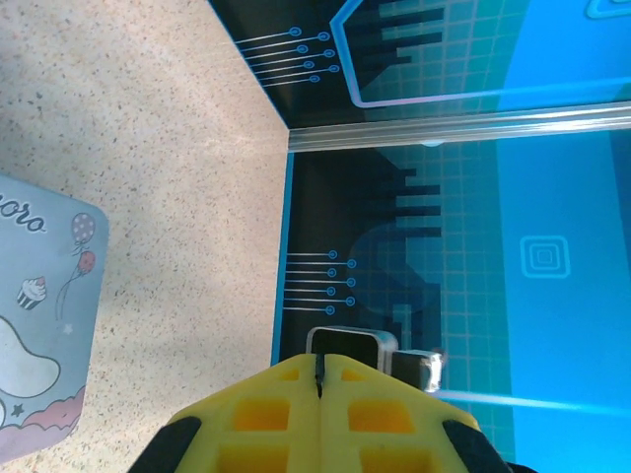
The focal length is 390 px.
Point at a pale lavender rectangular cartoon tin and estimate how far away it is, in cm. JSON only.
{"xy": [53, 236], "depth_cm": 19.6}
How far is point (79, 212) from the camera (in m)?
0.211
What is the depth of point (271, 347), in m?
0.690
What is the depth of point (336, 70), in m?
0.650
